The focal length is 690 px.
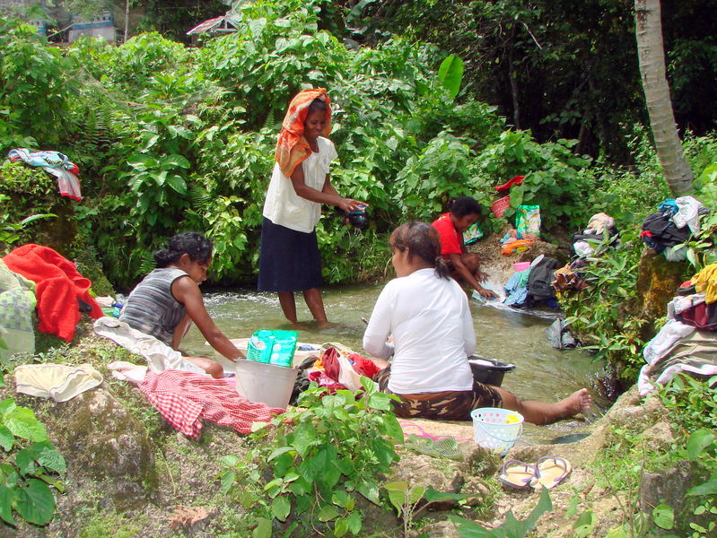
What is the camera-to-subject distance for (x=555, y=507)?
8.82 feet

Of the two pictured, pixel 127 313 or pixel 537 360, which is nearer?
pixel 127 313

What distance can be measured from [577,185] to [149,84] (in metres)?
6.43

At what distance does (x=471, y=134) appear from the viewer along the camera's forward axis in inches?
393

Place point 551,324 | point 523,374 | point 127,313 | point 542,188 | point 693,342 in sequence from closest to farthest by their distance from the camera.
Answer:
point 693,342
point 127,313
point 523,374
point 551,324
point 542,188

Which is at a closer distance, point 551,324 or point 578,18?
point 551,324

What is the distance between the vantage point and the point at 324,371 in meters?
4.07

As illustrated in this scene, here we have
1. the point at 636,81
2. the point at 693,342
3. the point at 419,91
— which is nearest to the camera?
the point at 693,342

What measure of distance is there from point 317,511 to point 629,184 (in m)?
7.16

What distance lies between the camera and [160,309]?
13.5 feet

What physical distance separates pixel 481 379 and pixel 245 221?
4.57m

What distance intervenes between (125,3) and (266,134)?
18.3 m

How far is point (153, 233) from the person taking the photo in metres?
8.28

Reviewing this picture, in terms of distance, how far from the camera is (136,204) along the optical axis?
8141 millimetres

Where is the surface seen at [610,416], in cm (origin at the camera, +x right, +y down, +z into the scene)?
(121, 71, 330)

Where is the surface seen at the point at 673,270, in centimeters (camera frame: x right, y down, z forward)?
(201, 1, 438)

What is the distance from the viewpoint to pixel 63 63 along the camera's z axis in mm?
7520

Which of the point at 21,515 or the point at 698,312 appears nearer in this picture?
the point at 21,515

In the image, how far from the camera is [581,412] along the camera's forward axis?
433 cm

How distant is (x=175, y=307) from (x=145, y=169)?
443 centimetres

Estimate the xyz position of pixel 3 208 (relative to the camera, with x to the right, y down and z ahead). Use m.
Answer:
(-2.98, -0.51, 5.75)

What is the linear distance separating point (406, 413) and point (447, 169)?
4.87 m

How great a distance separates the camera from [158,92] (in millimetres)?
9461
